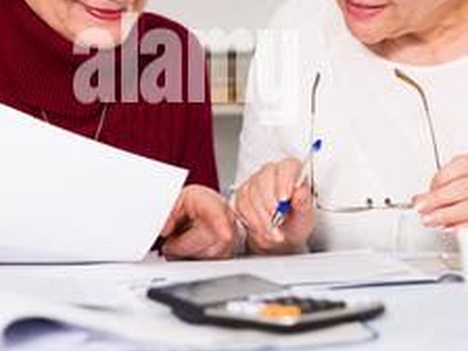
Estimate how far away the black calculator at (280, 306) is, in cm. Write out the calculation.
Edge pixels: (147, 290), (382, 314)
Actual size ≈ 17.0 cm
Size in the image = √((382 − 147)² + (314 − 290)²) = 236 px
Focal length ≈ 1150 px
Distance from the camera = focal length × actual size ÷ size in the image = 1150 × 17.0 ÷ 236 = 82.8 cm
